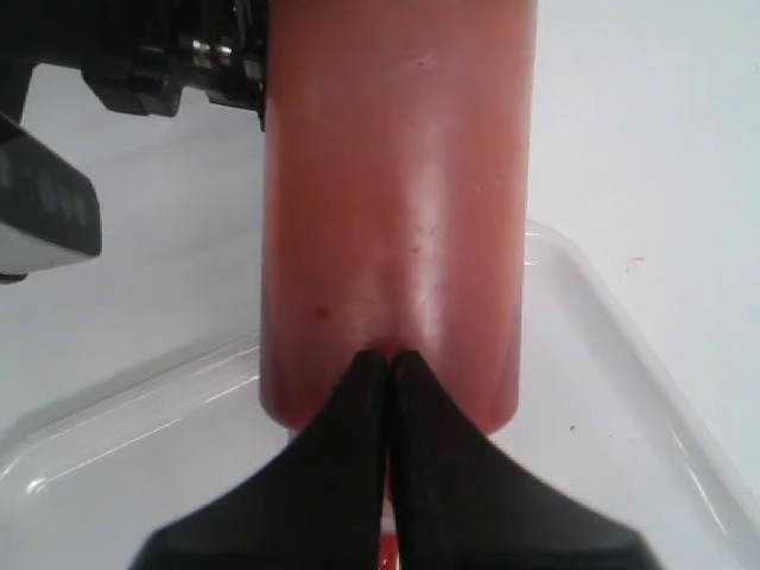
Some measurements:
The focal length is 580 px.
<question>hmm, the tray at (602, 426)... left of my hand or right?</question>
<answer>right</answer>
<question>up or down in the cam view to aim at the tray at (602, 426)</question>
<answer>down</answer>
<question>how much distance between gripper fingers and the bottle at (399, 97)
(in cm)</question>
<answer>6.7 cm</answer>
